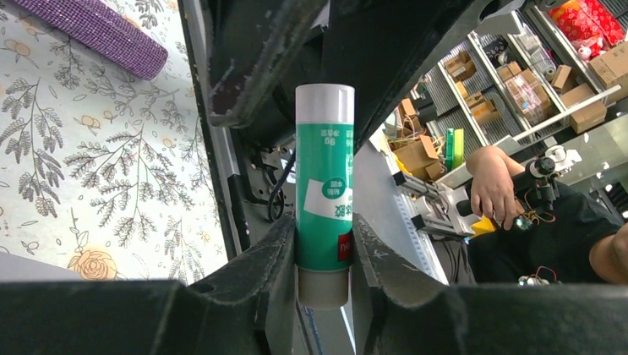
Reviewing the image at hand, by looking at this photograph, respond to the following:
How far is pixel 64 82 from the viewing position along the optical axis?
0.292 metres

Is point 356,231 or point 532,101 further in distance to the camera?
point 532,101

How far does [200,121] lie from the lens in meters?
0.402

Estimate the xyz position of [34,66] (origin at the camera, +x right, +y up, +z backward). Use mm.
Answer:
(-210, 83, -278)

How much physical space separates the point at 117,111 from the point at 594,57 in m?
4.156

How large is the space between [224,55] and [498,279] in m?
1.135

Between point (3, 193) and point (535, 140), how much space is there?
4.106m

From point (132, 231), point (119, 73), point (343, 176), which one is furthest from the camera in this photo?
point (119, 73)

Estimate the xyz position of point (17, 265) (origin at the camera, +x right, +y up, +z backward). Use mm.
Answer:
(-165, -49, -207)

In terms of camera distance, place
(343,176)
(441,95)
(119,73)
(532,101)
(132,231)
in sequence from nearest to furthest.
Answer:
(343,176)
(132,231)
(119,73)
(532,101)
(441,95)

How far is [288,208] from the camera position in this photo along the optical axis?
44.1cm

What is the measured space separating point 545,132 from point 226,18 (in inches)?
163.76

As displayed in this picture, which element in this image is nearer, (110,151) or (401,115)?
(110,151)

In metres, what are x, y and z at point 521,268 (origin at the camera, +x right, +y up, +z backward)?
(0.603, -0.263, -1.023)

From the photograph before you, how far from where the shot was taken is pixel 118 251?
0.856ft

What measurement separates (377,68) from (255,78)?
0.057 meters

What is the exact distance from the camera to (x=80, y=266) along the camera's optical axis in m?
0.237

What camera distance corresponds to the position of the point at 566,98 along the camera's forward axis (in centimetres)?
334.9

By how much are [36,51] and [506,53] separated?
14.144 ft

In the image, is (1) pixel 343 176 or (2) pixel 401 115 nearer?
(1) pixel 343 176

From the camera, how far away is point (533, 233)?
103.4 cm

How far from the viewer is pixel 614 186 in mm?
4088

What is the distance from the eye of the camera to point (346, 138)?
11.6cm
